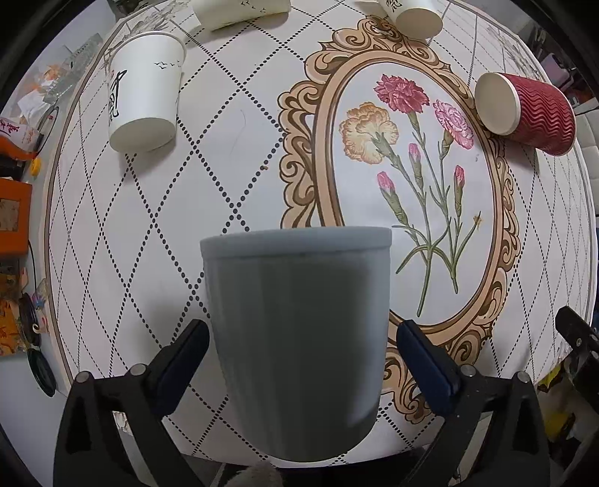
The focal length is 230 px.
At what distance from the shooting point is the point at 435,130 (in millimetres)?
142

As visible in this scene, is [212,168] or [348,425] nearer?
[348,425]

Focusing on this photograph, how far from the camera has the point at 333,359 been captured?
0.229 ft

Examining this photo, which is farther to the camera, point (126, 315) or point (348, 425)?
point (126, 315)

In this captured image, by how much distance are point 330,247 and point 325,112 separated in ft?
0.421

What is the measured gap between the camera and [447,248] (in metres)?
0.143

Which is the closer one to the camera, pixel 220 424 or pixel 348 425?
pixel 348 425

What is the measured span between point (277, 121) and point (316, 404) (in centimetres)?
16.9

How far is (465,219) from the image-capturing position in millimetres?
143

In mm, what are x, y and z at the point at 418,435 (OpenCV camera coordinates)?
(112, 171, 144)

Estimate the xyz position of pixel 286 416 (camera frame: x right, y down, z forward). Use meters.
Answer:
(-0.005, 0.061, 0.071)

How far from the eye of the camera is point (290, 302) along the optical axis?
66mm

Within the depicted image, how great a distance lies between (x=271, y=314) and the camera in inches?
2.65

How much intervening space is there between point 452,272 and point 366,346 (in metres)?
0.114

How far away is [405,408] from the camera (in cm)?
14.4

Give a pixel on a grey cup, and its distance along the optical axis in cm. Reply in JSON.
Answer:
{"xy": [297, 337], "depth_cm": 6.8}

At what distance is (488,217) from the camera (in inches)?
5.60

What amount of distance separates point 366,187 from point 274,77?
0.386ft
